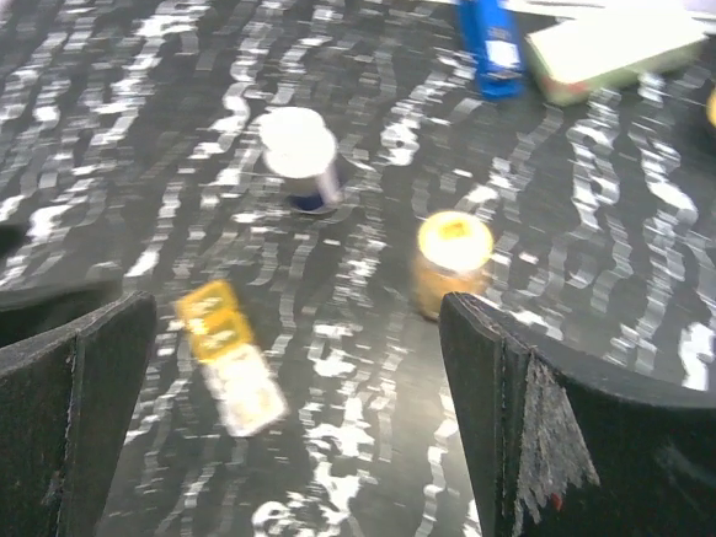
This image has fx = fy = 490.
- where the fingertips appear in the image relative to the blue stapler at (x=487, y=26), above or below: below
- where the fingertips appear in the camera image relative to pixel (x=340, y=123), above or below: below
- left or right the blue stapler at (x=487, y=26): right
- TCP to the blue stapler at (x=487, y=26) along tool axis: 0.33 meters
